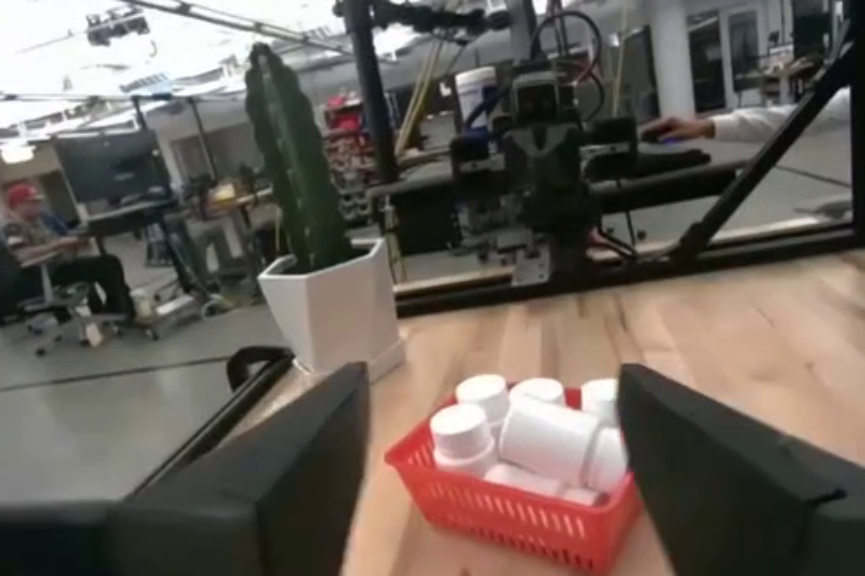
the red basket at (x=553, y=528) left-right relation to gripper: Right.
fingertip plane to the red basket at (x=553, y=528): 152 mm.
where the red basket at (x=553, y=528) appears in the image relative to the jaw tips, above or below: Below.
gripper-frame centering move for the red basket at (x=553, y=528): Right 50 mm, then down 175 mm.
